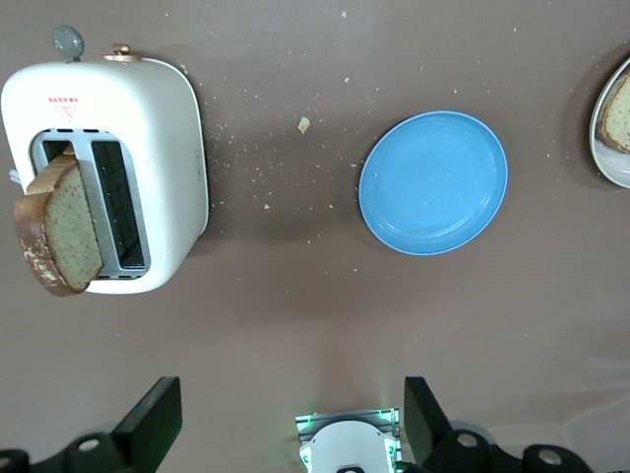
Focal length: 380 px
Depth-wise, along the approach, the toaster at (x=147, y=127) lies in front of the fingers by 180mm.
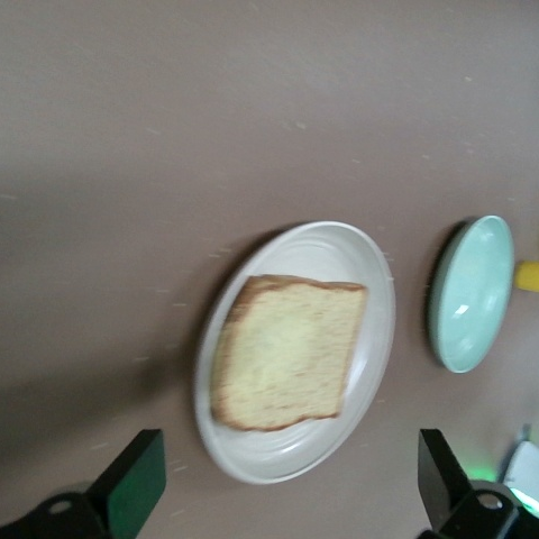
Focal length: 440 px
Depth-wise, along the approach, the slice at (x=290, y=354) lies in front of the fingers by 144mm.
